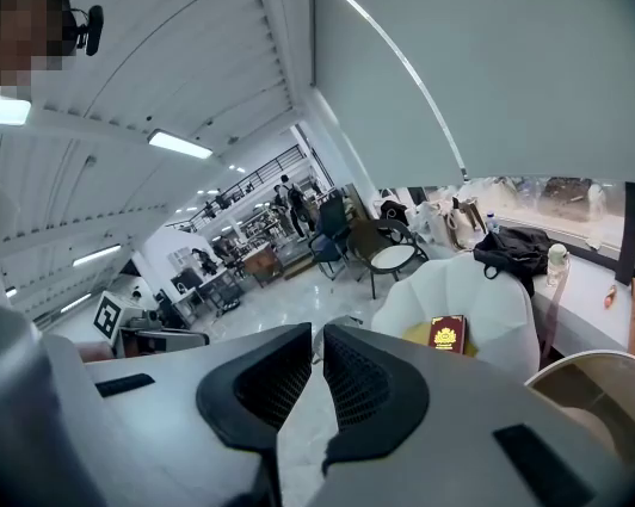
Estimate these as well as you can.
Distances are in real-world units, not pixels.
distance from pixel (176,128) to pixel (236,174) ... 7.0ft.
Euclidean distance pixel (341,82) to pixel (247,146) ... 8.1ft.
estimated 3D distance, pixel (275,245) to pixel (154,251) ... 10.2ft.
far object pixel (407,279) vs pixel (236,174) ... Pixel (236,174).
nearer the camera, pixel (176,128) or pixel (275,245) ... Pixel (176,128).
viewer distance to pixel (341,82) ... 4.5ft.
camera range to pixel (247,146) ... 10.3ft.
